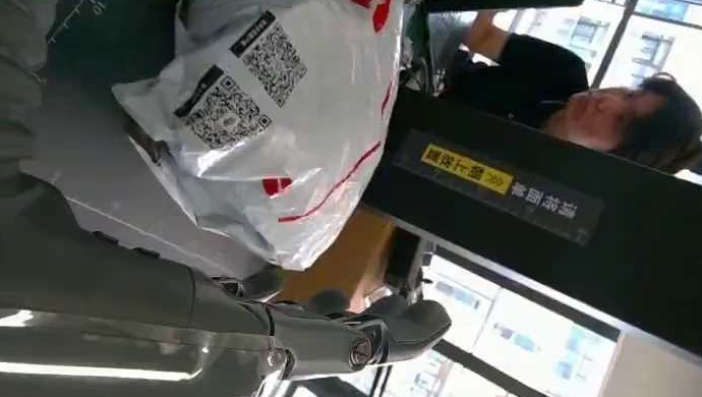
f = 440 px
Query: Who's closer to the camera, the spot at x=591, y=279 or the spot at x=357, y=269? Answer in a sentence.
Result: The spot at x=591, y=279 is closest.
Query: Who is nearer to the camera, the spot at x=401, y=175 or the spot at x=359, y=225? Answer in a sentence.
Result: The nearer one is the spot at x=401, y=175.
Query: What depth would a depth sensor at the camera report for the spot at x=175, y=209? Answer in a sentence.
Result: That's 35.5 cm.
